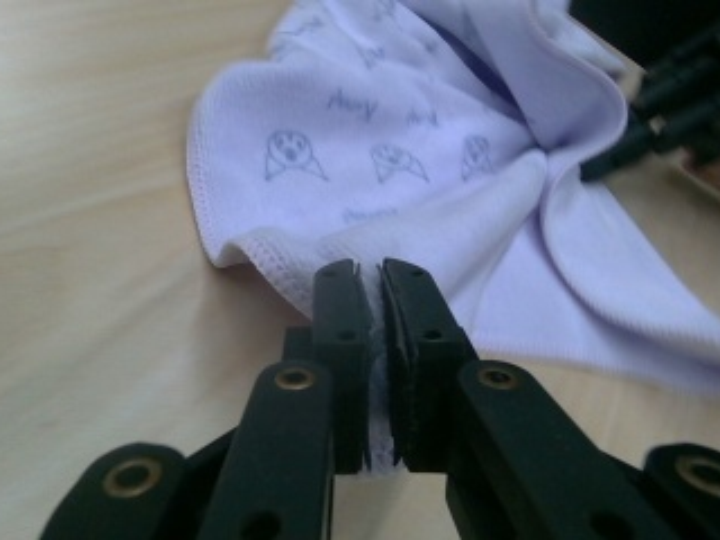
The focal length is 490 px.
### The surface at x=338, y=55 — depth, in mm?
229 millimeters.

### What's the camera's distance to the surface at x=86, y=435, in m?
It's about 0.116 meters away.

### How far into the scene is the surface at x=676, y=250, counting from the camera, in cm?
30.2 centimeters, roughly.

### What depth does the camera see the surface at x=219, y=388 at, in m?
Looks like 0.137 meters.

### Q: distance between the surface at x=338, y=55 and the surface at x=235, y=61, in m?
It comes to 0.051 meters.

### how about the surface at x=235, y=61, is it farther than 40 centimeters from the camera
nope

